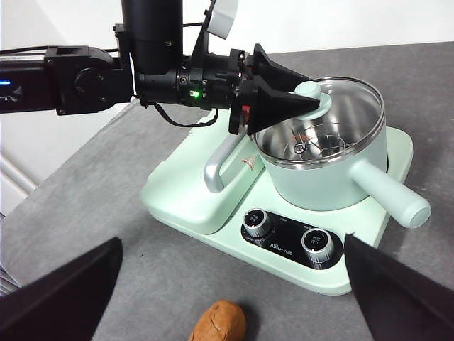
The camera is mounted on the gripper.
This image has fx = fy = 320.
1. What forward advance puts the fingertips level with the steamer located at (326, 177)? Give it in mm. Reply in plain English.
The forward offset of the steamer located at (326, 177) from the gripper's fingertips along the gripper's pointing direction is 223 mm.
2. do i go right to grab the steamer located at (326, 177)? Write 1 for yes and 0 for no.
1
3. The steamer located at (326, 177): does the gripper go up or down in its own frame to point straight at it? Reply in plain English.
In the tool frame, pointing straight at the steamer located at (326, 177) requires the gripper to move down.
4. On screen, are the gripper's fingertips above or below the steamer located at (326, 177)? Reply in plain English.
The gripper's fingertips appear below the steamer located at (326, 177) in the picture.
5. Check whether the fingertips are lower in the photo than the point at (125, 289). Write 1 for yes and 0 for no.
0.
